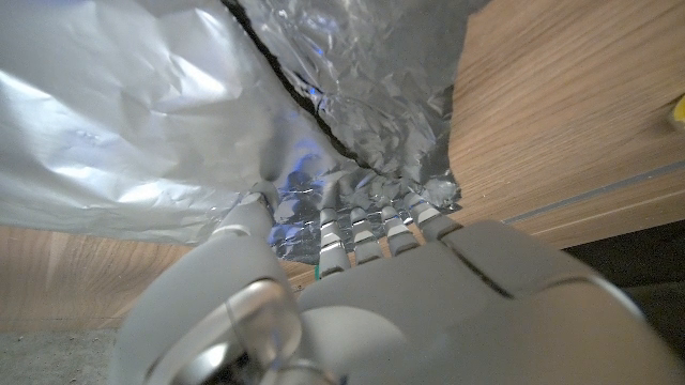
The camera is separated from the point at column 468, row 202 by 23.3 centimetres.
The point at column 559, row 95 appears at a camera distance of 13.4 centimetres.
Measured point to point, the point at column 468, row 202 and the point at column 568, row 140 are 8.4 centimetres apart.
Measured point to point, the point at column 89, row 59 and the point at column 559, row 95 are 21.8 centimetres apart.
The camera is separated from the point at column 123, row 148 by 11.0 centimetres.
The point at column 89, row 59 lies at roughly 8.3 centimetres from the camera.
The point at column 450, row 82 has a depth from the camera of 10.5 centimetres.
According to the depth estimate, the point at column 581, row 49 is 11.2 centimetres from the camera.
